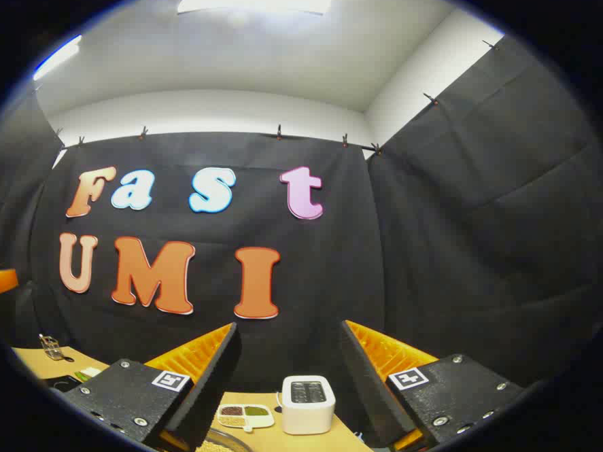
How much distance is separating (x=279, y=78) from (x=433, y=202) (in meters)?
1.953

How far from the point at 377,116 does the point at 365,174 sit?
1307mm

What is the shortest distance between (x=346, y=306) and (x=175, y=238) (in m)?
0.759

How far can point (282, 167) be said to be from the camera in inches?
39.39

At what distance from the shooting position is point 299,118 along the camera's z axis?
76.67 inches

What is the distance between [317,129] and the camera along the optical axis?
1.979 m

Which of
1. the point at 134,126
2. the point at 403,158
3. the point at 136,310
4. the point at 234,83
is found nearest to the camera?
the point at 136,310

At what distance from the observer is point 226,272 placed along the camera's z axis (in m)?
0.763

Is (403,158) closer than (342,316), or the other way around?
(342,316)

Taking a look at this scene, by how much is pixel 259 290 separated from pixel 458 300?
711 mm

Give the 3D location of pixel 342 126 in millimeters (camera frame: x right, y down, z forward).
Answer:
(460, -1220, 2090)

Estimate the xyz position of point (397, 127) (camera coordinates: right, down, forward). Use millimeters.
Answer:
(825, -947, 1544)

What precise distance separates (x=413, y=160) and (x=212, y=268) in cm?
97.9

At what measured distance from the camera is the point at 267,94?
1907mm

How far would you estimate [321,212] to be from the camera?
961 millimetres

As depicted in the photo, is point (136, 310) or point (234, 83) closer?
point (136, 310)

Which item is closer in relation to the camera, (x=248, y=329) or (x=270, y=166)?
(x=248, y=329)

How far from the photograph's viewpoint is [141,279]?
64.8 centimetres

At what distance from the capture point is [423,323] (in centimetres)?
62.9

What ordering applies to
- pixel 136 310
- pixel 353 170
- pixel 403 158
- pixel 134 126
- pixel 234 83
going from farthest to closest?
pixel 234 83 → pixel 134 126 → pixel 353 170 → pixel 403 158 → pixel 136 310

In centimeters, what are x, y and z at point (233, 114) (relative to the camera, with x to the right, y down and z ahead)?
(-62.9, -121.1, 174.4)

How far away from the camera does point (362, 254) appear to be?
36.03 inches

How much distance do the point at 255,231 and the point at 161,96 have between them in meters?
2.147
